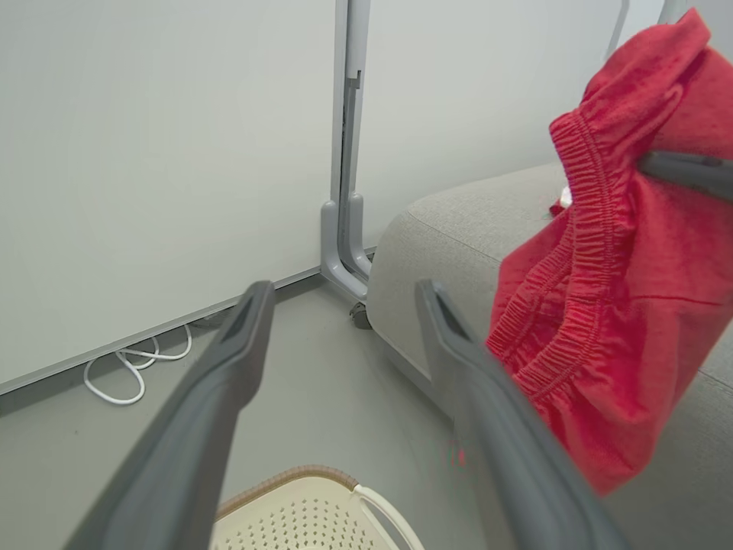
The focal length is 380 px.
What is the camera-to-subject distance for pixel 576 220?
0.182 metres

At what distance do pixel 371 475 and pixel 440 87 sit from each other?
2.701 ft

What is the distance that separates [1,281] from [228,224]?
1.120ft

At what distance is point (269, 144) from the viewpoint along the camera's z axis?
670mm

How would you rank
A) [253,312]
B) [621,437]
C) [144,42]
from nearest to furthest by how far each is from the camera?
[253,312] → [621,437] → [144,42]

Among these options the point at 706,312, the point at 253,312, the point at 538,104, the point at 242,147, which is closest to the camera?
the point at 253,312

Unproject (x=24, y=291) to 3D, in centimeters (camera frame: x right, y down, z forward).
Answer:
(-50.7, 2.5, 52.0)

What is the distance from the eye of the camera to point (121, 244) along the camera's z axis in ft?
1.907

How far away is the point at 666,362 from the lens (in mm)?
162

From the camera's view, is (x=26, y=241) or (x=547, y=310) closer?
(x=547, y=310)

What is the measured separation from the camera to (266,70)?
0.603m

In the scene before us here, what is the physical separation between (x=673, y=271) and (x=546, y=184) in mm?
504

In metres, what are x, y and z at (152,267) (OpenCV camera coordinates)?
(-0.373, -0.013, 0.632)

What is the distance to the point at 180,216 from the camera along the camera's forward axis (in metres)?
0.622

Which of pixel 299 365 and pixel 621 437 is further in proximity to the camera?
pixel 299 365

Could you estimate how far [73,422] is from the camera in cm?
59.6

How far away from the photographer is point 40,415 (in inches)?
23.64

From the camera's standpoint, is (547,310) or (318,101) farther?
(318,101)

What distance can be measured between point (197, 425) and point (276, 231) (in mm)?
733

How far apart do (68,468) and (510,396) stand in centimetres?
71.7

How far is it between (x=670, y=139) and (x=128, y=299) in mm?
728

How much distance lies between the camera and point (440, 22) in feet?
2.542

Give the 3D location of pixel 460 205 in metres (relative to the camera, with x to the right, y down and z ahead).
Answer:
(0.142, -0.105, 0.557)
